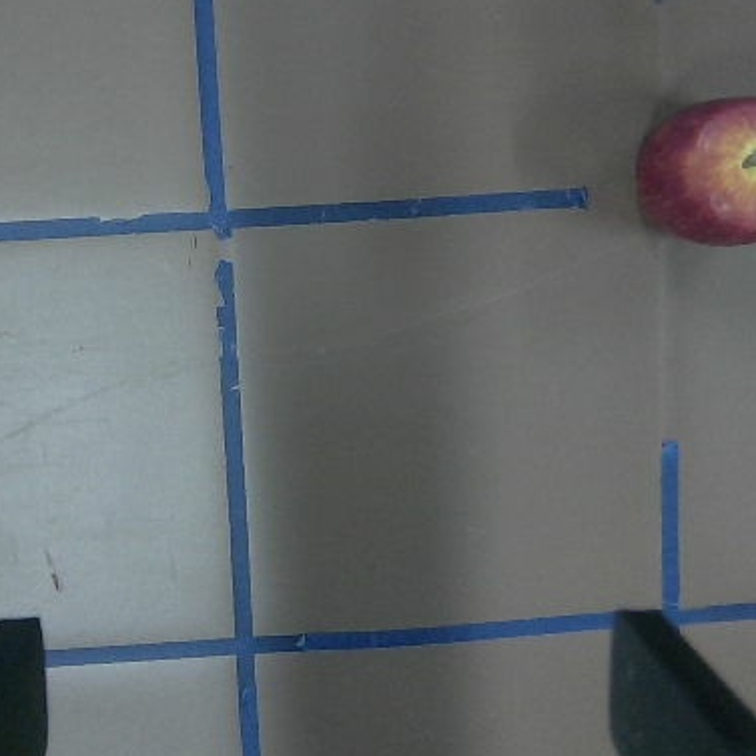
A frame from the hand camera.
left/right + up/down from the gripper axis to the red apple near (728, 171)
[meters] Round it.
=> right 0.21 meters, then up 0.09 meters
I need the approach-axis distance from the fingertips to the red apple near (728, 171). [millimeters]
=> 283 millimeters
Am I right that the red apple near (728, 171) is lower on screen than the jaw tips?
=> no
